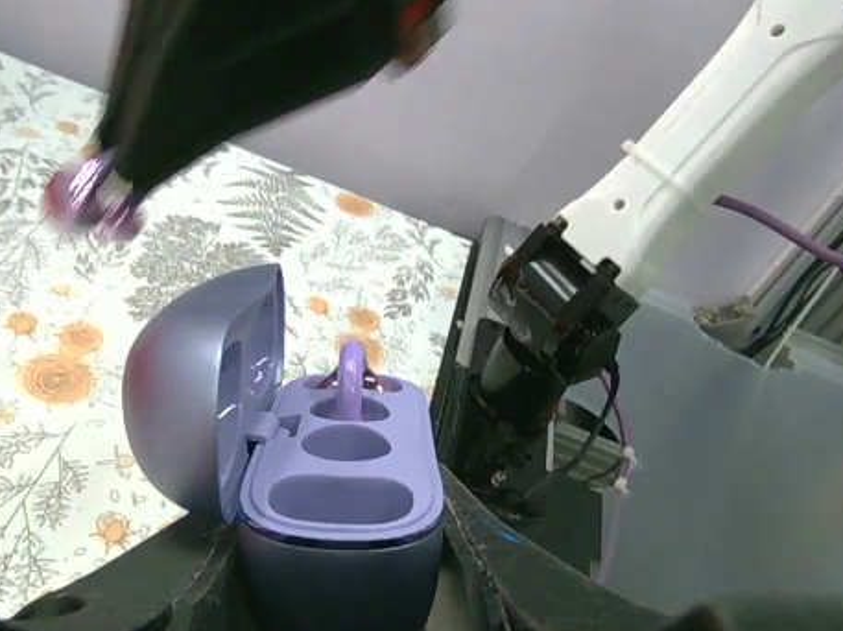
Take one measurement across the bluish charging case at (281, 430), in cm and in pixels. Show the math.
Real size ≈ 5.3 cm
Opposite edges: (183, 296), (423, 625)
Apparent size = √((423 - 183)² + (625 - 296)²) = 407 px
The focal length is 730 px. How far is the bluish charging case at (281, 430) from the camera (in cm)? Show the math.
Distance = focal length · real size / apparent size = 730 · 5.3 / 407 = 9.5 cm
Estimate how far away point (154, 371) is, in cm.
8.7
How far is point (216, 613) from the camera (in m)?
0.084
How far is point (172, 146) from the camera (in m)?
0.195
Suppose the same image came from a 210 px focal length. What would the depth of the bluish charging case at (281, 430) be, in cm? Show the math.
Distance = focal length · real size / apparent size = 210 · 5.3 / 407 = 2.7 cm
